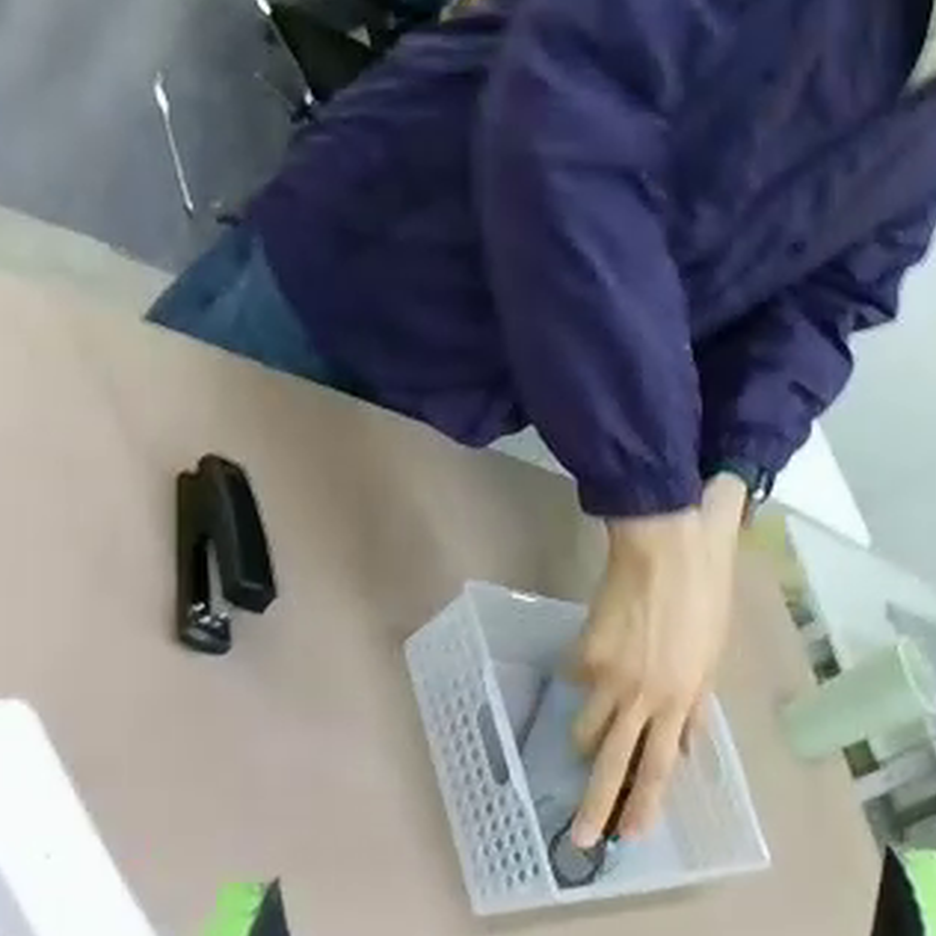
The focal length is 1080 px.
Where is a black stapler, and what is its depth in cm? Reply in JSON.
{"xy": [220, 522], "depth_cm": 58.5}
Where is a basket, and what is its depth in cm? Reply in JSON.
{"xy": [484, 662], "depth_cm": 65.9}
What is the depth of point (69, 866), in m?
0.386
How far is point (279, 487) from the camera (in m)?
0.708
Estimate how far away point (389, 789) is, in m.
0.648
